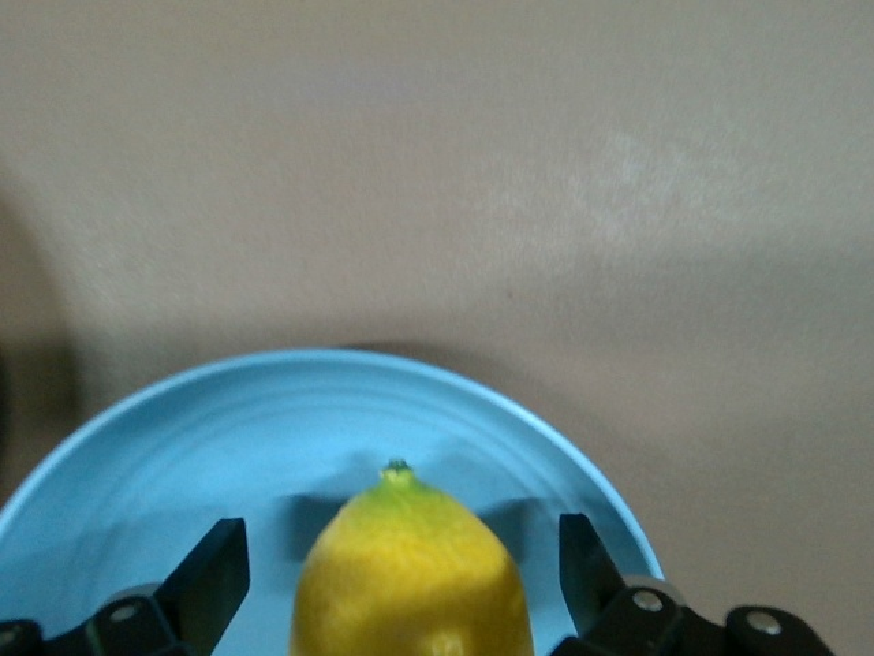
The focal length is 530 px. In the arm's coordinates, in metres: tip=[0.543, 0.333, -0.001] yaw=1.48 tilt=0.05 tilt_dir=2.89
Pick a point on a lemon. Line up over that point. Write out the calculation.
Lemon: at (411, 566)
Going straight down, the gripper lands at: (405, 522)
Gap right in the image ≈ 0.004 m
Gap up in the image ≈ 0.010 m, ignoring height (the point only appears below the landing spot because of the viewpoint)
Image right, in the arm's axes = (cos(yaw), sin(yaw)) = (cos(1.48), sin(1.48)) = (0.091, 0.996)
Image up, in the arm's axes = (-sin(yaw), cos(yaw)) = (-0.996, 0.091)
Move = gap right × image right + gap up × image up = 0.004 × (0.091, 0.996) + 0.010 × (-0.996, 0.091) = (-0.010, 0.005) m
Target = tip + move = (0.543, 0.333) + (-0.010, 0.005) = (0.533, 0.338) m
Length of the move = √((-0.010)² + 0.005²) = 0.011 m
Lined up already (within 0.02 m)? 0.011 < 0.02, so yes
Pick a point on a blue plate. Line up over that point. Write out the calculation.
Blue plate: at (165, 466)
Going straight down, the gripper lands at: (405, 522)
Gap right in the image ≈ -0.069 m
Gap up in the image ≈ 0.022 m
Image right, in the arm's axes = (cos(yaw), sin(yaw)) = (cos(1.48), sin(1.48)) = (0.091, 0.996)
Image up, in the arm's axes = (-sin(yaw), cos(yaw)) = (-0.996, 0.091)
Move = gap right × image right + gap up × image up = -0.069 × (0.091, 0.996) + 0.022 × (-0.996, 0.091) = (-0.028, -0.067) m
Target = tip + move = (0.543, 0.333) + (-0.028, -0.067) = (0.515, 0.266) m
Length of the move = √((-0.028)² + (-0.067)²) = 0.073 m
Lined up already (within 0.02 m)? 0.073 ≥ 0.02, so no
